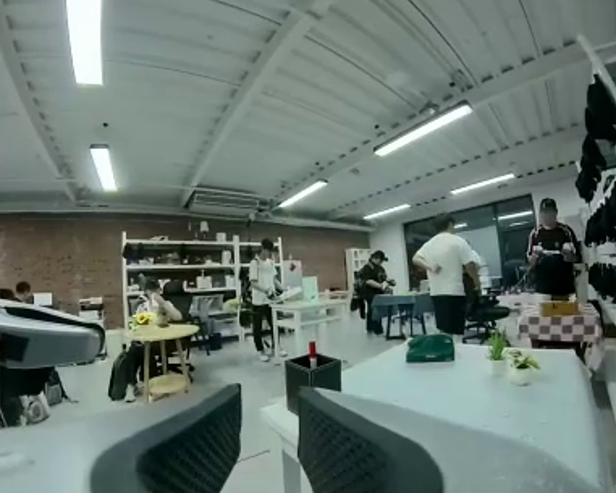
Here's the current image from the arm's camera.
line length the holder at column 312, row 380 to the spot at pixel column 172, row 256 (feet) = 13.1
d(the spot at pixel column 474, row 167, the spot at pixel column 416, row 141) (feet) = 4.9
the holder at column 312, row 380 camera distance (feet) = 1.4
